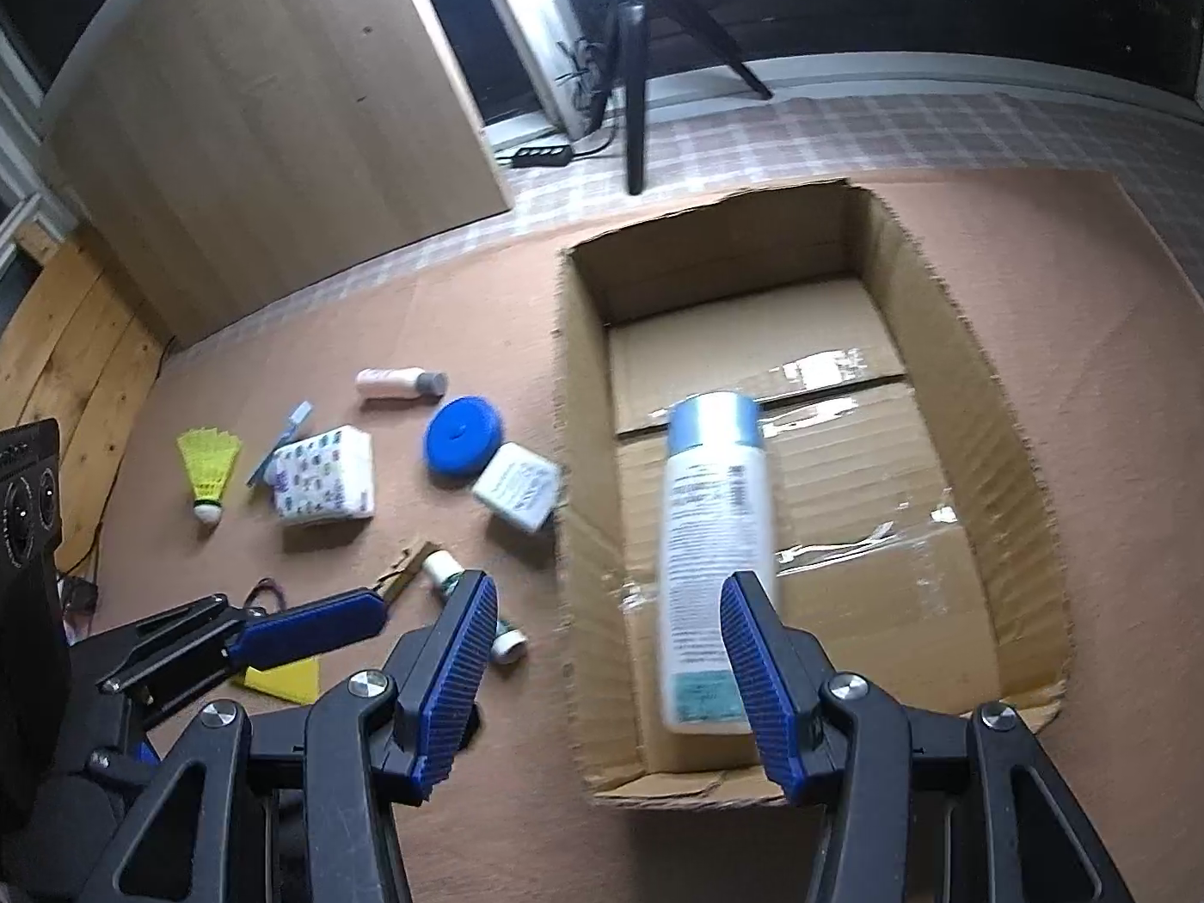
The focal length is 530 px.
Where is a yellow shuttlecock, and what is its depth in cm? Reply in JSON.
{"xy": [211, 464], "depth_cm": 35.7}
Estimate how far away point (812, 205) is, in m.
0.244
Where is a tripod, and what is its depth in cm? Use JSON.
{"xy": [639, 47], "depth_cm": 31.2}
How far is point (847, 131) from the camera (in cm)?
35.3
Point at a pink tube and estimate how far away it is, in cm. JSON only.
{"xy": [398, 383], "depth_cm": 33.2}
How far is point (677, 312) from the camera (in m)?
0.296
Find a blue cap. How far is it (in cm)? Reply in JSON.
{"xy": [715, 421], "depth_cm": 22.6}
